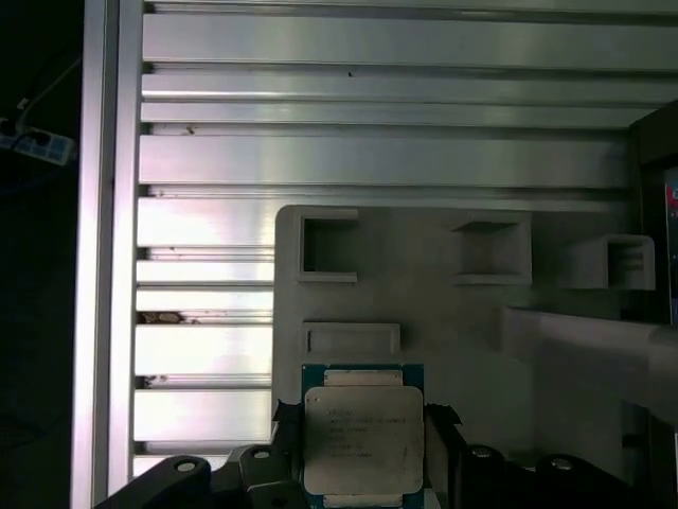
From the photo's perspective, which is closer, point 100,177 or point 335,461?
point 335,461

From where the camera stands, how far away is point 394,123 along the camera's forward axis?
270 mm

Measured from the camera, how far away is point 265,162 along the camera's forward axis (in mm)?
266

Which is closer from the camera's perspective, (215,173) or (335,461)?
(335,461)

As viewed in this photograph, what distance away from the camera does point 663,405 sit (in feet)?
0.424

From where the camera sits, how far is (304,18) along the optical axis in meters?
0.271

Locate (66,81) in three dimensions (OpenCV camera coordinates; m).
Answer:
(-0.706, -0.468, 1.081)

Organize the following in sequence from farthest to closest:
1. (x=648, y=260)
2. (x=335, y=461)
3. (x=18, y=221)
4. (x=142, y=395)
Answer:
(x=18, y=221), (x=142, y=395), (x=648, y=260), (x=335, y=461)

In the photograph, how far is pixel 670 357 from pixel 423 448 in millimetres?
83

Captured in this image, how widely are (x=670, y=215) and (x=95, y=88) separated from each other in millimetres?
363

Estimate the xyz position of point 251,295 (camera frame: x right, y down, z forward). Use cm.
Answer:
(-5.3, 2.2, 26.2)

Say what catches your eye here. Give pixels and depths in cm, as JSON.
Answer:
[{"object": "slatted aluminium table", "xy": [318, 159], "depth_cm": 26.7}, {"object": "pale grey fixture plate", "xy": [424, 318], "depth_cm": 25.7}]

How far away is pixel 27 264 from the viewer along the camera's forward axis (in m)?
1.056

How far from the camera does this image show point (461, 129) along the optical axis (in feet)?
0.890

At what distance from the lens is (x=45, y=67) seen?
42.67 inches

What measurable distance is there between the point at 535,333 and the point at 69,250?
1.152 meters

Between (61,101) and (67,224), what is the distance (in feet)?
1.057

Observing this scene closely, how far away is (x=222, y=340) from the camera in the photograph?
0.260m
